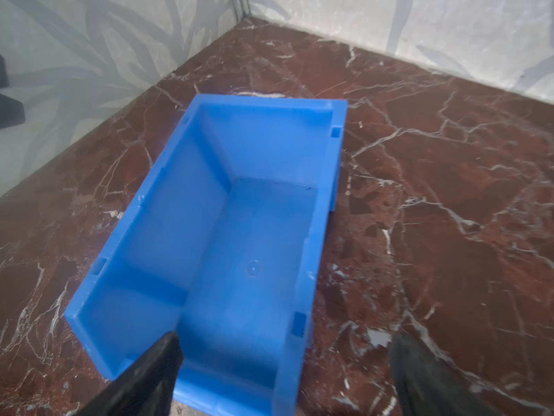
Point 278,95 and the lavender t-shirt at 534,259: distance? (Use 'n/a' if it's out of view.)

n/a

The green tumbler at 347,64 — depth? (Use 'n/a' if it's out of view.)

n/a

Can you see the bin? Answer yes or no.

Yes

